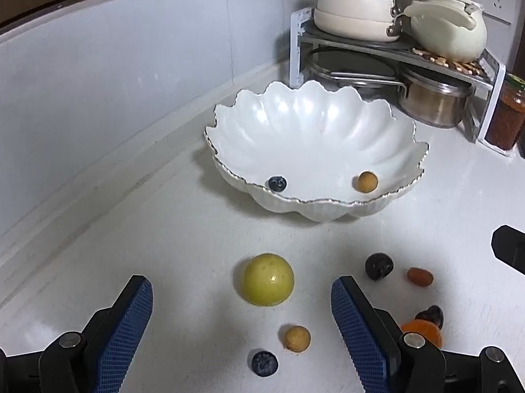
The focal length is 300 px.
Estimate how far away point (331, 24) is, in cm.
45.8
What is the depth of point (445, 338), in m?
0.219
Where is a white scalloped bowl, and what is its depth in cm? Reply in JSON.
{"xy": [314, 136], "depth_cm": 45.1}
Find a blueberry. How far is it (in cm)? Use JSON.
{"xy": [265, 363], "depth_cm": 21.6}
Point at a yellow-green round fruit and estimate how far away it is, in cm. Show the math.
Position in the image: (268, 283)
Opposite edges: (243, 277), (294, 282)
Apparent span = √((294 − 243)² + (282 − 277)²) = 51 px
Real span ≈ 4.4 cm
Depth = focal length × real span / apparent span = 300 × 4.4 / 51 = 25.9 cm
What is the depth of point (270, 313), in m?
0.261
